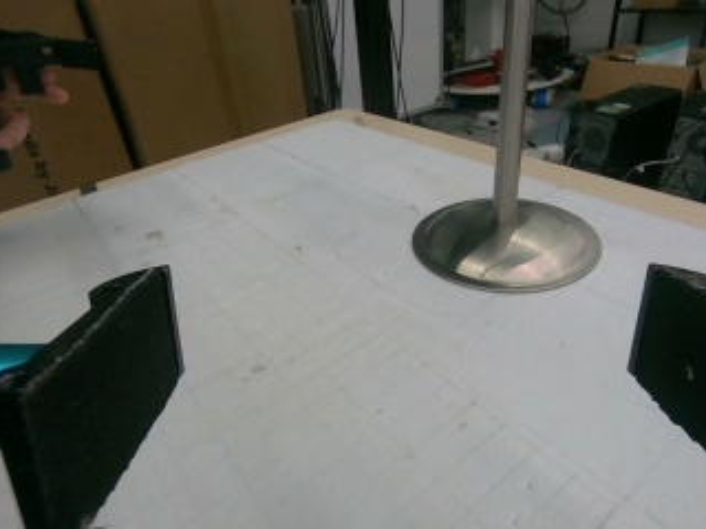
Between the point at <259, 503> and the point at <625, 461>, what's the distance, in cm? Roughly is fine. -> 17 cm
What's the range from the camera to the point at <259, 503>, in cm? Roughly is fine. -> 22 cm
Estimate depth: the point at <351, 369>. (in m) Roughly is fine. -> 0.29 m
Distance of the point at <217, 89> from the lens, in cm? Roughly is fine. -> 191 cm
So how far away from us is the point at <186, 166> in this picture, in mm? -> 636 mm
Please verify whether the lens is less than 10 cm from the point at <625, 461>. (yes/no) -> no
